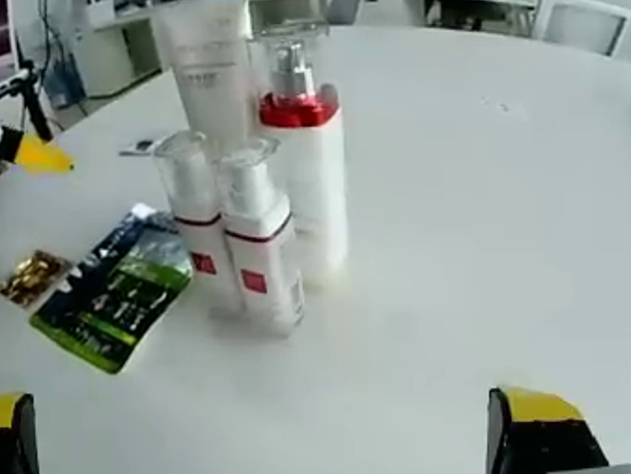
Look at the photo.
**the point at (163, 241) further from lens than the point at (196, 236)**
Yes.

**The point at (534, 346) and the point at (58, 27): which of them is farther from the lens?**
The point at (58, 27).

**Please compute the straight-line distance between the point at (434, 51) and the point at (196, 236). (Unit: cm)**
Around 73.1 cm, point to point.

**Given the point at (434, 51) and the point at (204, 155), return the one farther from the camera.**
The point at (434, 51), it's more distant.

**Distance of the point at (204, 155) relative to the point at (534, 346) in cm?**
Close to 22.3 cm.

**Work out how far the point at (116, 413) is from the camera's viewpoint. (Unit: cm)**
Depth: 19.7 cm.

**how far apart the point at (58, 27) and the point at (116, 413)
(Unit: cm)**
About 409.4 cm.

